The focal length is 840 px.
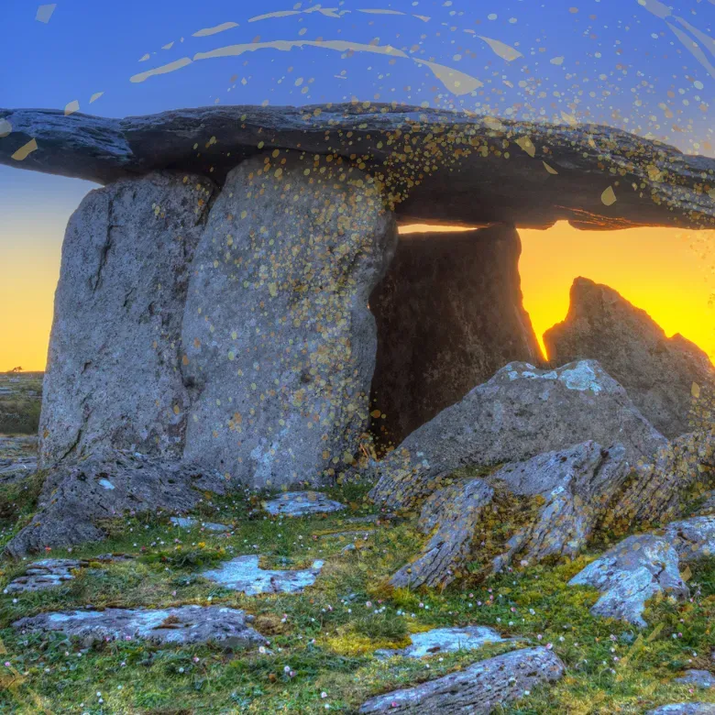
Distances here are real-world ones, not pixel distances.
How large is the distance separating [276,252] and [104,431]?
5.35 m

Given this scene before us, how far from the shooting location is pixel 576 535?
10.4 metres

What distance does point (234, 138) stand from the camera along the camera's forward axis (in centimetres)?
1762

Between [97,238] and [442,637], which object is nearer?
[442,637]

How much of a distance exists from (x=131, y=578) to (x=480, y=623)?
3.90 metres

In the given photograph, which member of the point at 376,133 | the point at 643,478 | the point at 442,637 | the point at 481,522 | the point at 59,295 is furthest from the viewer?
the point at 59,295

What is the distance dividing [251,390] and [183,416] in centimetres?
182

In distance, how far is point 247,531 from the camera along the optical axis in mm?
12727

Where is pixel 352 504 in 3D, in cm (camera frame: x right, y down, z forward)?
(-9, 250, 1436)

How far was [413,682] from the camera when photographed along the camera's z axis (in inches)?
250

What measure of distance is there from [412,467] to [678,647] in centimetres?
785

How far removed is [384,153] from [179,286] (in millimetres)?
5406

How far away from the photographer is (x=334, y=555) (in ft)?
35.4

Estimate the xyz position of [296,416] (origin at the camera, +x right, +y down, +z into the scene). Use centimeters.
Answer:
(-118, 115, 1638)

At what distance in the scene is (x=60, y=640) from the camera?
7418 millimetres

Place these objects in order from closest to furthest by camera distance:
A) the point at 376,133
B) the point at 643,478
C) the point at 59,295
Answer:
the point at 643,478, the point at 376,133, the point at 59,295

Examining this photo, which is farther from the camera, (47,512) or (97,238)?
(97,238)

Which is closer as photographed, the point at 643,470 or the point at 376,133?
the point at 643,470

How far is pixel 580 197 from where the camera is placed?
1903cm

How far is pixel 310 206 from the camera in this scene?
17.4 metres

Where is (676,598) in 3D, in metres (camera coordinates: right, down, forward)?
(3.23, 2.44, 8.55)

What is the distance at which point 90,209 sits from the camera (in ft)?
64.7

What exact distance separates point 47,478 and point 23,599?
580 cm
